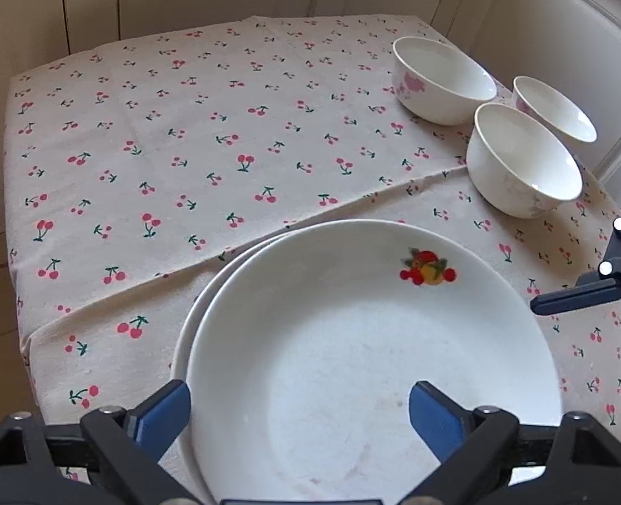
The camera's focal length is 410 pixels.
the point at (68, 387) → the point at (73, 348) length (centimeters): 2.2
depth of the point at (542, 323) (centimeters): 26.5
more remote of the point at (479, 420) and the point at (73, 348): point at (73, 348)
the point at (178, 167) rearward offset from the point at (63, 213) (centimeters): 3.9
